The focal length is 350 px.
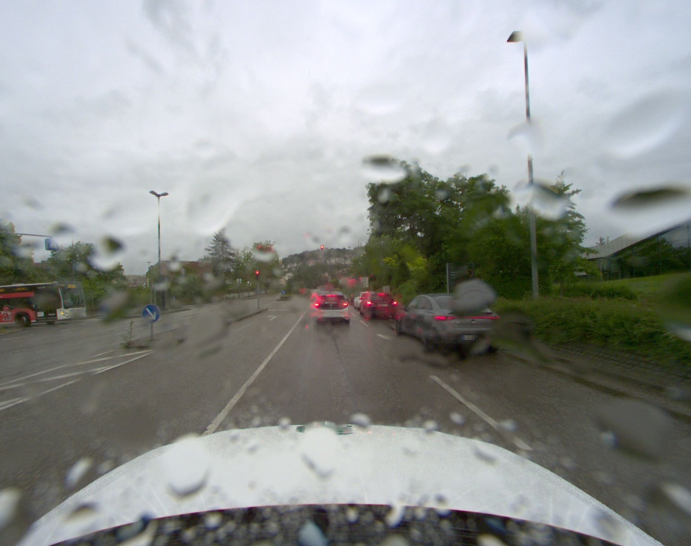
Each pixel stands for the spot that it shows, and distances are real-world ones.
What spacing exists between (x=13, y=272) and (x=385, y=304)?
140ft

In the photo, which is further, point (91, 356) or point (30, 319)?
point (30, 319)

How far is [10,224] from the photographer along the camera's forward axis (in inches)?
1446

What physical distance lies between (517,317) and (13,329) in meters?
23.3

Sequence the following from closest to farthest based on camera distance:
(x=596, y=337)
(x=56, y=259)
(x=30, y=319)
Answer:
(x=596, y=337) < (x=30, y=319) < (x=56, y=259)

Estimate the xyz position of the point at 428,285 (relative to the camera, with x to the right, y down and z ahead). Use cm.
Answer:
(550, 88, 2403)

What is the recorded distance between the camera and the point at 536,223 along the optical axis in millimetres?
13901

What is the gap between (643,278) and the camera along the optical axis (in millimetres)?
48390

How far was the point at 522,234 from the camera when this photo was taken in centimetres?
1511

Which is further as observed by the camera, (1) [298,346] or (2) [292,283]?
(2) [292,283]

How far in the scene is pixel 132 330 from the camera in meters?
9.80

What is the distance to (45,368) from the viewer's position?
699cm

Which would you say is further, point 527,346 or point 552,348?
point 527,346

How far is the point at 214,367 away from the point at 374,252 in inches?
2430

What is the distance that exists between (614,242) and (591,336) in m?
65.1

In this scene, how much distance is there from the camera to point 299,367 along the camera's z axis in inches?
275

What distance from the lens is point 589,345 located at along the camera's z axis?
805cm

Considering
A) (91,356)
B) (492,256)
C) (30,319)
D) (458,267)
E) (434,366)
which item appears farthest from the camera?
(30,319)

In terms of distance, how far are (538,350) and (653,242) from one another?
6512cm

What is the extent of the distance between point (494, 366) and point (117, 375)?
7508 millimetres

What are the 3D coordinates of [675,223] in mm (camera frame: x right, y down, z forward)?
(45917, -6721, 52914)

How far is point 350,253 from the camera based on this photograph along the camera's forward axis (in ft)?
142

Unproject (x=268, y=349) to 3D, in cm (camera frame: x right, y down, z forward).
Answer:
(-212, 206, 916)
